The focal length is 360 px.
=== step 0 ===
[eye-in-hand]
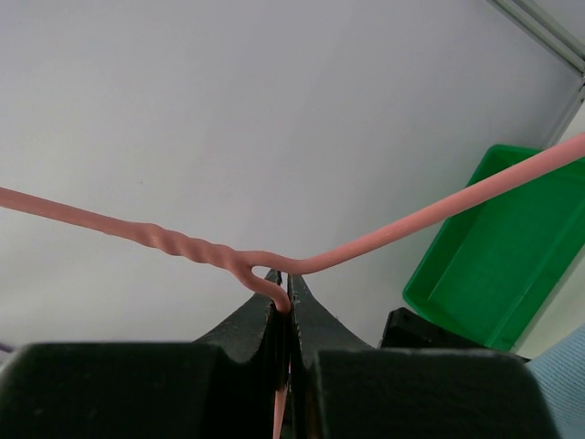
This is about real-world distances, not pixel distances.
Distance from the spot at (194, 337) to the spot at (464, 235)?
609 millimetres.
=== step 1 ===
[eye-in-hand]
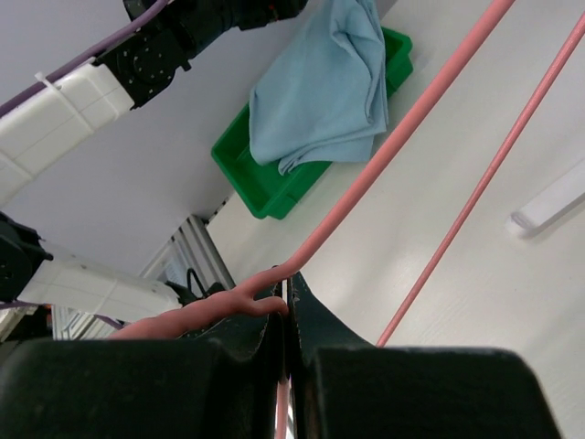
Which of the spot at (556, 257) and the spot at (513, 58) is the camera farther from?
The spot at (513, 58).
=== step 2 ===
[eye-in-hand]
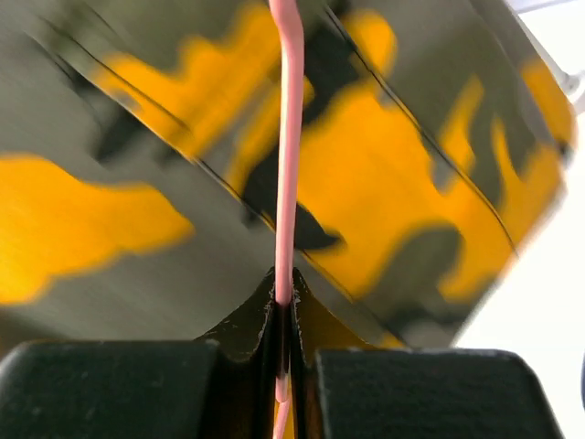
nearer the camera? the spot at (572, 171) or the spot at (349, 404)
The spot at (349, 404).
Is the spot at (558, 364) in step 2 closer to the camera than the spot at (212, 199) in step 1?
Yes.
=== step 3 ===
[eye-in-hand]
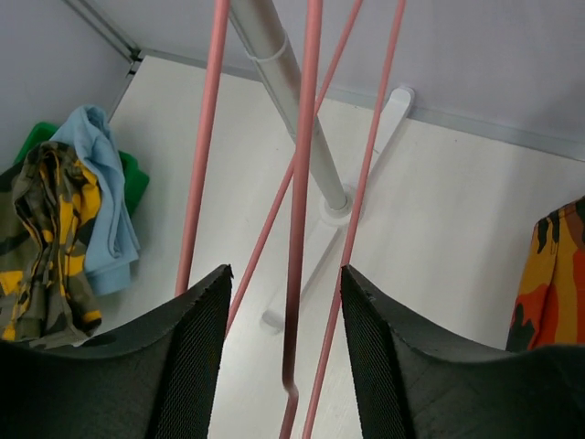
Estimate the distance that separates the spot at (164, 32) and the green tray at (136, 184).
269 millimetres.
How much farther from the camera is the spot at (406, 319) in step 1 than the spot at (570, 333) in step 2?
80 millimetres.
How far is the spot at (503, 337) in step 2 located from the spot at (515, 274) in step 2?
80 millimetres.
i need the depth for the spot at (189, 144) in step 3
591 millimetres.
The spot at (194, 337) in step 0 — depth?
731 millimetres.
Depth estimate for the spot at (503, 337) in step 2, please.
434 millimetres.
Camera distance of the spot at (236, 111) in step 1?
737 millimetres.
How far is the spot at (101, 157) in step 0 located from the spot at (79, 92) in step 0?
103 millimetres.
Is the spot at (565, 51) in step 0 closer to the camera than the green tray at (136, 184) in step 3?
No.
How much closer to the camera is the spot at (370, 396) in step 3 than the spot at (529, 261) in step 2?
344 millimetres.
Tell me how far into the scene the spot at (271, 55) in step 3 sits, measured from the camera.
167 millimetres.
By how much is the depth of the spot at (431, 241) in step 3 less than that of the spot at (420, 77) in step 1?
124 millimetres.
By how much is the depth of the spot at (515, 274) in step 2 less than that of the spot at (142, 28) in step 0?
96 millimetres.
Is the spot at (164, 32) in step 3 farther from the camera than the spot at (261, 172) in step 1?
No.
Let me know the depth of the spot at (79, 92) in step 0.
556 millimetres.
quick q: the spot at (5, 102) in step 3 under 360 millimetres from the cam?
No.
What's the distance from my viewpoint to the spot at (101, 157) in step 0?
592 millimetres.
